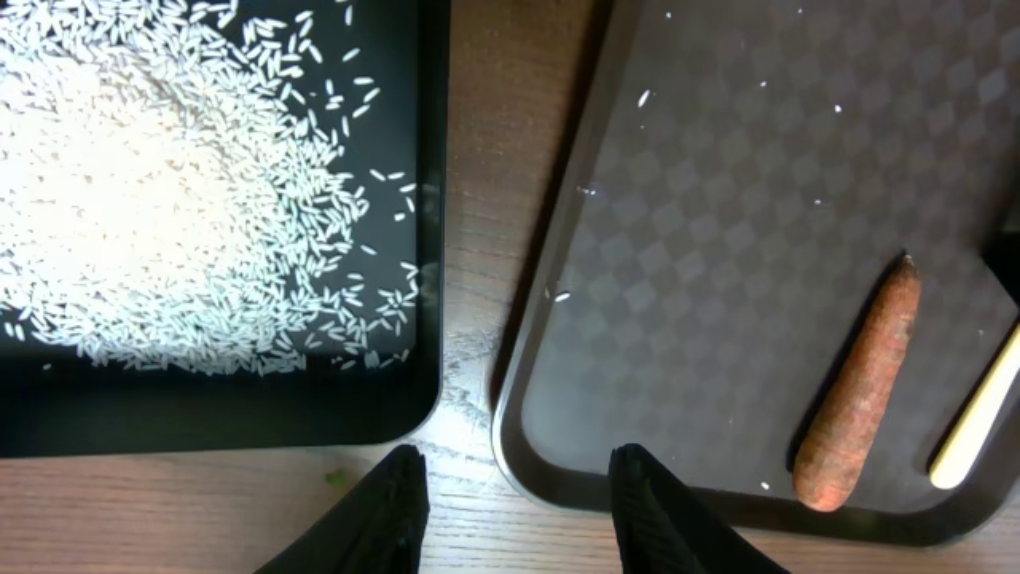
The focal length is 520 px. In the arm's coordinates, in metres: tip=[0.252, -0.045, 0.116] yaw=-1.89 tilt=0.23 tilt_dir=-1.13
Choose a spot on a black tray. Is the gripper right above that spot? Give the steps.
Black tray: at (80, 408)
Where the gripper would land: (460, 278)
Error right in the picture ≈ -0.144 m
Error up in the picture ≈ -0.042 m
Picture right, in the arm's axes = (cos(yaw), sin(yaw)) = (cos(-1.89), sin(-1.89)) = (-0.314, -0.949)
Picture up, in the arm's axes = (-sin(yaw), cos(yaw)) = (0.949, -0.314)
Move = error right · picture right + error up · picture up = -0.144 · (-0.314, -0.949) + (-0.042) · (0.949, -0.314) = (0.005, 0.150) m
New position = tip + move = (0.252, -0.045) + (0.005, 0.150) = (0.257, 0.105) m
Distance to move = √(0.005² + 0.150²) = 0.150 m
Lined up (within 0.02 m)? 0.150 ≥ 0.02, so no
